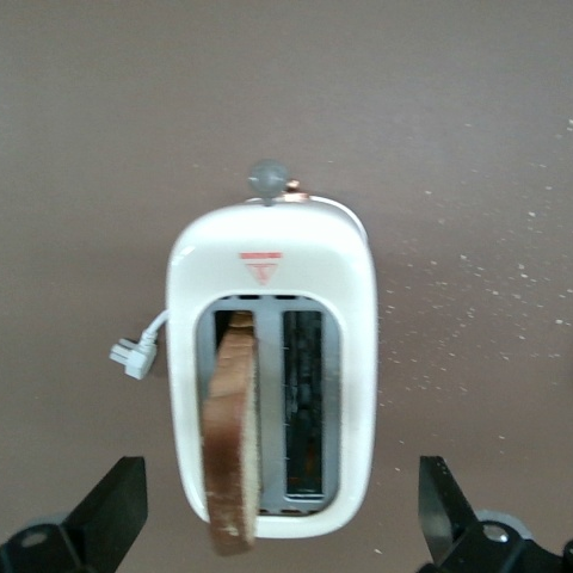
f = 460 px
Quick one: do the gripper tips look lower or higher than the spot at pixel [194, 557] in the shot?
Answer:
higher
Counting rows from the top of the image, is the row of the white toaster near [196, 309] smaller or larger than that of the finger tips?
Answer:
smaller
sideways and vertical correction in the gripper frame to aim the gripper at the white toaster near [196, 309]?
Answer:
left by 2.3 inches, up by 1.6 inches
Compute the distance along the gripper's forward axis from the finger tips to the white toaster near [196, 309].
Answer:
4.4 inches
